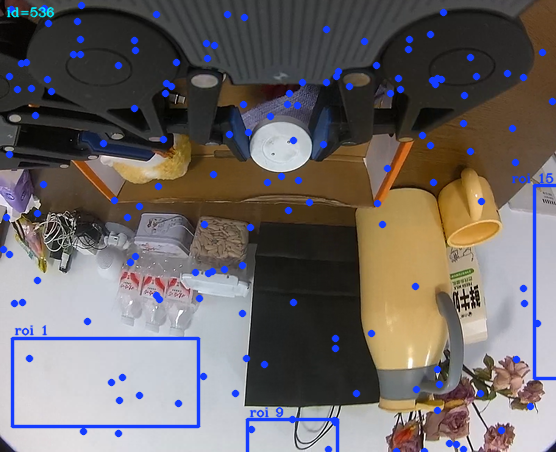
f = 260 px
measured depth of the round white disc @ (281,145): 5.5 in
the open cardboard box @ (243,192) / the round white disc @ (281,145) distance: 5.9 in
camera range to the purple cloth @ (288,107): 7.3 in
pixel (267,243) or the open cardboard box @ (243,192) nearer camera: The open cardboard box @ (243,192)
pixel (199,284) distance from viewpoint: 17.0 in
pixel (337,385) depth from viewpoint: 14.2 in
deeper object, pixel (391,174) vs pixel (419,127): Pixel (391,174)
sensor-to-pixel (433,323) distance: 10.1 in
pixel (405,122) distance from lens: 3.2 in
